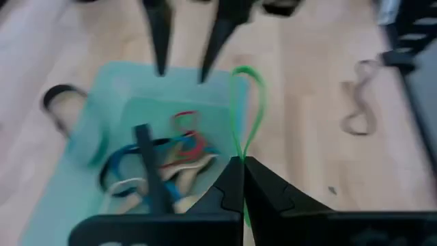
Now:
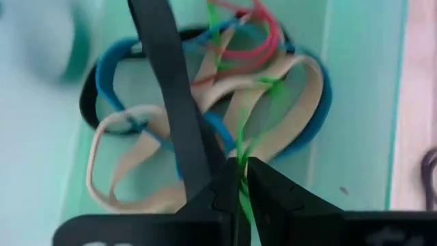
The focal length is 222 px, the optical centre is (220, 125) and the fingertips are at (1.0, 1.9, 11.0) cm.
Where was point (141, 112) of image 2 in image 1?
[132, 182]
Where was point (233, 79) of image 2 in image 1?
[181, 165]
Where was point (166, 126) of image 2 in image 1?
[146, 189]
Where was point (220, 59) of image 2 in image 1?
[175, 155]
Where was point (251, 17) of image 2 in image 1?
[192, 135]
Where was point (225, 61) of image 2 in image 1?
[178, 156]
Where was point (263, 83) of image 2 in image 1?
[197, 167]
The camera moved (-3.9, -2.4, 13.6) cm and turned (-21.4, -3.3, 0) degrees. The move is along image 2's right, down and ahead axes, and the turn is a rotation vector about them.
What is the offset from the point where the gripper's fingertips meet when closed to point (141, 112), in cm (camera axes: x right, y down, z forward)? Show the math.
Same point in image 1: (132, 182)
Lens distortion: small, but there's too little parallax to triangulate reliably
Depth by eye ≈ 14.2 cm
Right of the camera = (x − centre x) × depth / focal length = (141 − 220) × 14.2 / 222 = -5.1 cm
Down from the camera = (y − centre y) × depth / focal length = (112 − 125) × 14.2 / 222 = -0.8 cm
From the fingertips = (right, down, depth) − fingertips = (-5.1, -0.8, 14.2) − (1.0, 1.9, 11.0) = (-6.1, -2.7, 3.2) cm
Would closing now pinch that exact spot? no
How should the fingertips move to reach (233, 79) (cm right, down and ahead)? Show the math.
Same point in image 1: (181, 165)
Lens distortion: small
Without the rotation = (181, 165) rotated by (21.4, 3.3, 0) degrees = (194, 81)
Shift in x = 194 − 233 = -39 px
Pixels from centre = 194 − 220 = -26 px
Depth = (focal length × move right − pixels from centre × move ahead) / shift = (222 × (-3.9) − (-26) × 13.6) / (-39) = (-865.8 − (-353.6)) / (-39) = -512.2 / (-39) = 13.1 cm
Right of the camera = (x − centre x) × depth / focal length = (233 − 220) × 13.1 / 222 = 0.8 cm
Down from the camera = (y − centre y) × depth / focal length = (79 − 125) × 13.1 / 222 = -2.7 cm
From the fingertips = (right, down, depth) − fingertips = (0.8, -2.7, 13.1) − (1.0, 1.9, 11.0) = (-0.2, -4.6, 2.1) cm
Would closing now pinch that exact spot? no
